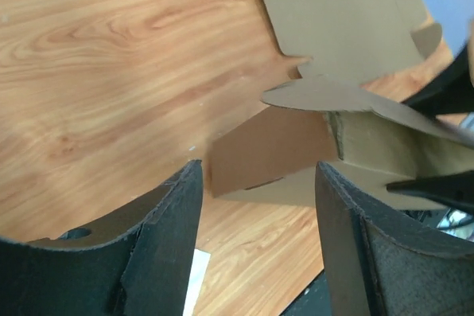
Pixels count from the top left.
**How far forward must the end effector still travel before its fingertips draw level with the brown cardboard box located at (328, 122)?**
6.3 cm

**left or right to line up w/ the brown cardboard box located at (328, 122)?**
Right

